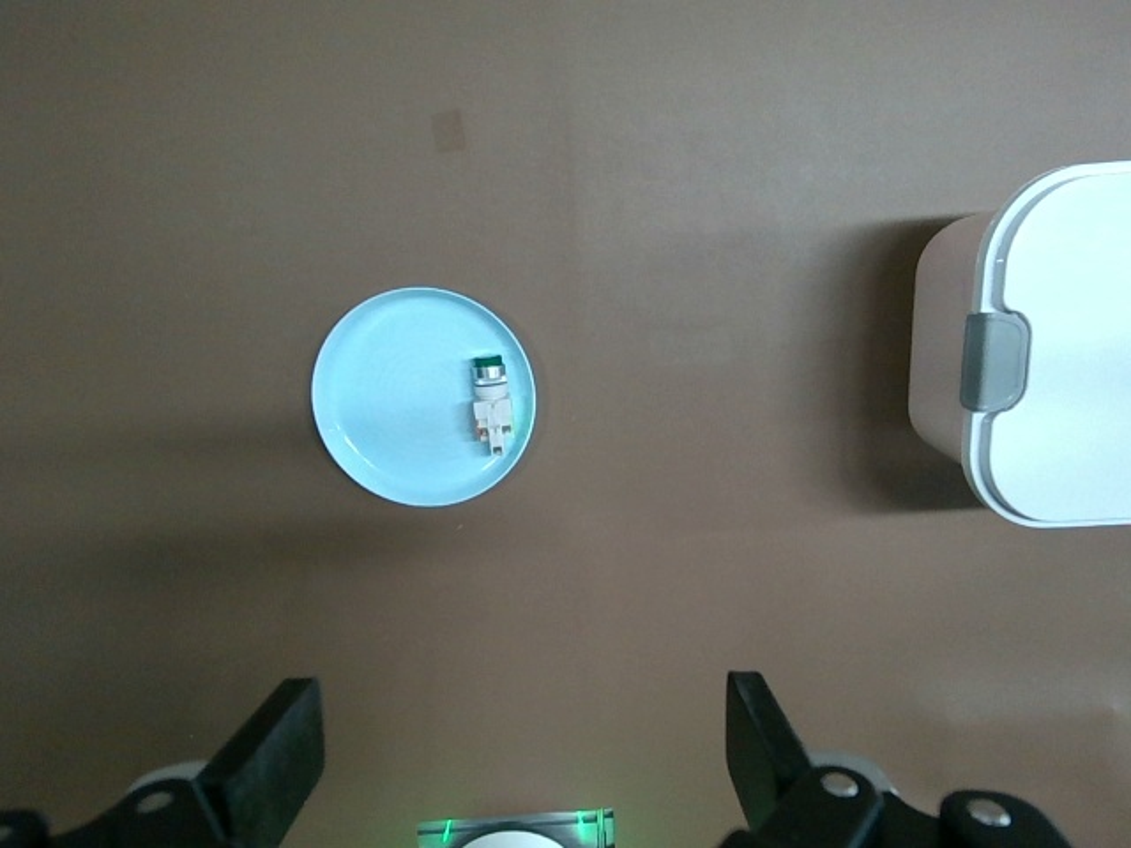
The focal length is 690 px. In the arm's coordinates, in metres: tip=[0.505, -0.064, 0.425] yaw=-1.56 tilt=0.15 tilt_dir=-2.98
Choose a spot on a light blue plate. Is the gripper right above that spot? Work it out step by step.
Light blue plate: pixel (391, 393)
Spot straight below the gripper: (547, 387)
Offset right in the picture ≈ -0.131 m
Offset up in the picture ≈ -0.001 m
Picture right, in the arm's axes = (cos(yaw), sin(yaw)) = (cos(-1.56), sin(-1.56)) = (0.011, -1.000)
Picture up, in the arm's axes = (-sin(yaw), cos(yaw)) = (1.000, 0.011)
Move = offset right * picture right + offset up * picture up = -0.131 * (0.011, -1.000) + (-0.001) * (1.000, 0.011) = (-0.002, 0.131) m
Target = tip + move = (0.505, -0.064) + (-0.002, 0.131) = (0.503, 0.067) m
Distance to move = sqrt((-0.002)^2 + 0.131^2) = 0.131 m
Lined up (within 0.02 m)? 0.131 >= 0.02, so no
